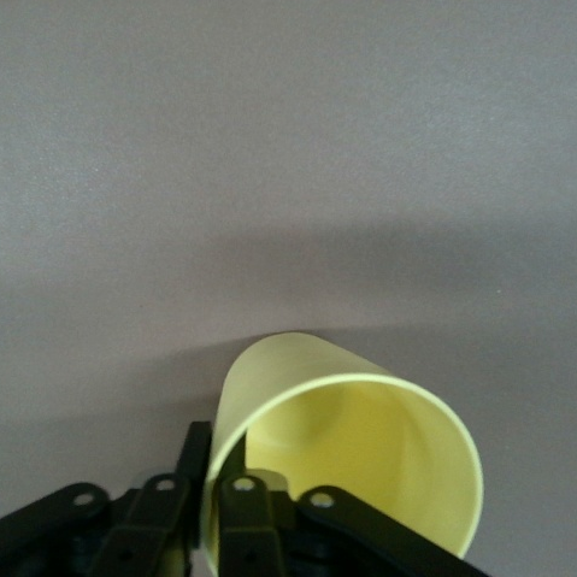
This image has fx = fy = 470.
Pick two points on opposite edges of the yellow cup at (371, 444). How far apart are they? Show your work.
Actual size ~ 7.5 cm
Endpoints: (211, 454), (471, 438)
Apparent size = sqrt((471 - 211)**2 + (454 - 438)**2) = 260 px
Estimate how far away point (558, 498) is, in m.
0.222
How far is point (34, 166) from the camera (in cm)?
18.3
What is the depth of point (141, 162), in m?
0.185
